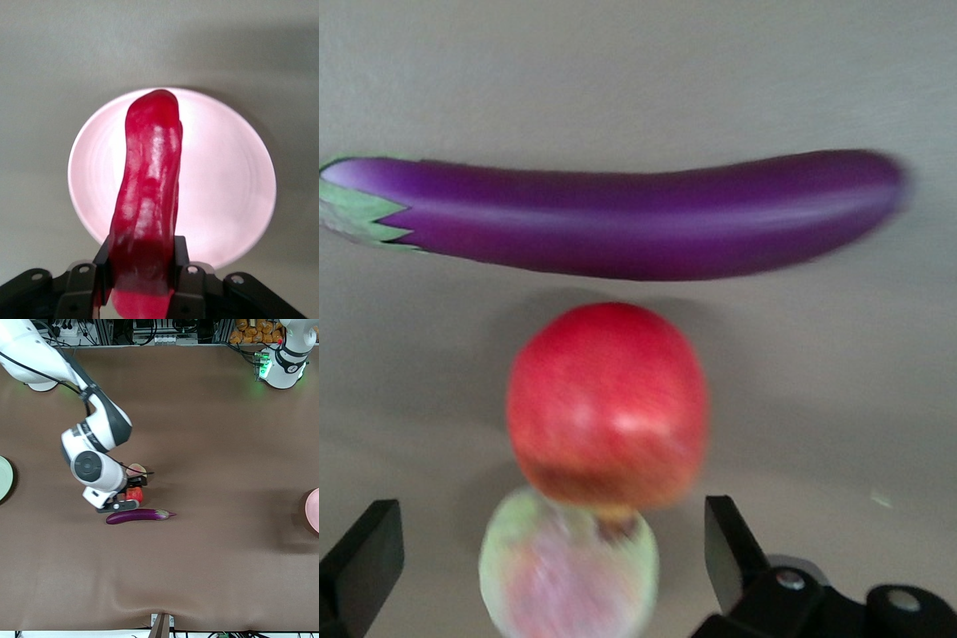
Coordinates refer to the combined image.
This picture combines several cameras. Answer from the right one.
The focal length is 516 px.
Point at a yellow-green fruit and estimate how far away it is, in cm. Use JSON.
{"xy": [568, 565], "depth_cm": 20.3}
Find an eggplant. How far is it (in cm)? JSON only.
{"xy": [598, 221], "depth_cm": 19.1}
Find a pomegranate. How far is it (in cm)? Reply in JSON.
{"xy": [609, 403], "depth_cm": 17.1}
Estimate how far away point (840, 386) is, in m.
0.225
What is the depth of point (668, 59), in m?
0.199
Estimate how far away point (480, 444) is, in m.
0.258
